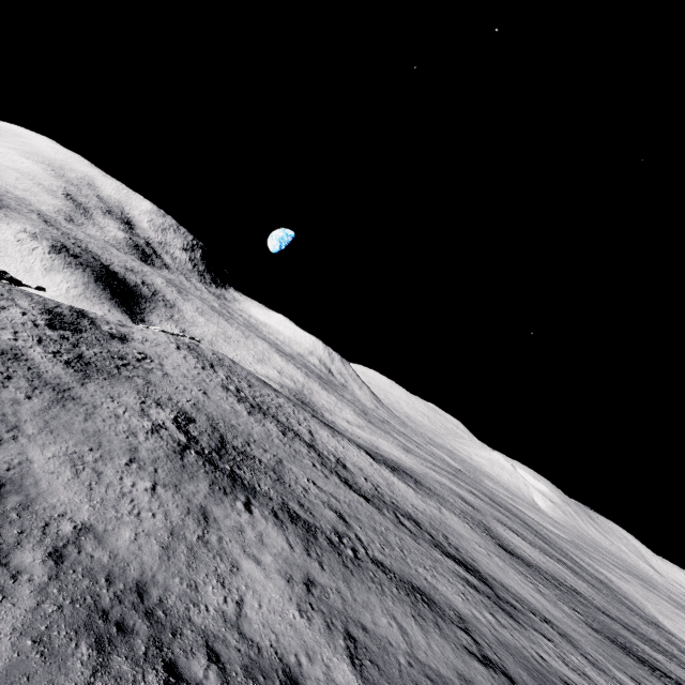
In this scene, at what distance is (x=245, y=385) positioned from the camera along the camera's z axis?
42.2m

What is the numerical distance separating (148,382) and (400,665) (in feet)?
70.1

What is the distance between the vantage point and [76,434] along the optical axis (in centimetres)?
1265

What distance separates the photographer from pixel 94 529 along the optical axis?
29.3 feet

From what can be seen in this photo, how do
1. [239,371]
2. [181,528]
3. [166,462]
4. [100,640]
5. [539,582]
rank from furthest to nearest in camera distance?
[239,371]
[539,582]
[166,462]
[181,528]
[100,640]

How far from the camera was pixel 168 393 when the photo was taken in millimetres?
24062

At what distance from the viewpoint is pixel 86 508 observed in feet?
30.9

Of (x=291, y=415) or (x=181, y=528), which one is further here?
(x=291, y=415)

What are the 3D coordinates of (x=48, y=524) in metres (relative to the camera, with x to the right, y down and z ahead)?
(-7.11, 4.42, 8.29)

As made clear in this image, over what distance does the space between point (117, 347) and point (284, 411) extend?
19.8 meters

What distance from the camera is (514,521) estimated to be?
7831 centimetres

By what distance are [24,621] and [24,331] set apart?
19537mm

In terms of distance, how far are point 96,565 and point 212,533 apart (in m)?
4.01

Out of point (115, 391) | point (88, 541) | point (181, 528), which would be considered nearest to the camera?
point (88, 541)

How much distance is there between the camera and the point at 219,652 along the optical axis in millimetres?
7578

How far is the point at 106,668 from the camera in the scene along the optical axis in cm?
598

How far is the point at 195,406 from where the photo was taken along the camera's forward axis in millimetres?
24703

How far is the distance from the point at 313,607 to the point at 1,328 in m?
21.0

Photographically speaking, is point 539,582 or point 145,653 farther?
point 539,582

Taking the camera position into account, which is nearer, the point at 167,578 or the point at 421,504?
the point at 167,578

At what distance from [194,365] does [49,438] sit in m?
25.5

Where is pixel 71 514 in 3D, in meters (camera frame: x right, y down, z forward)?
(-7.10, 4.50, 8.97)

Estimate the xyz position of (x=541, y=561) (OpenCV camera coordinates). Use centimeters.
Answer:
(2902, 3199, 5006)
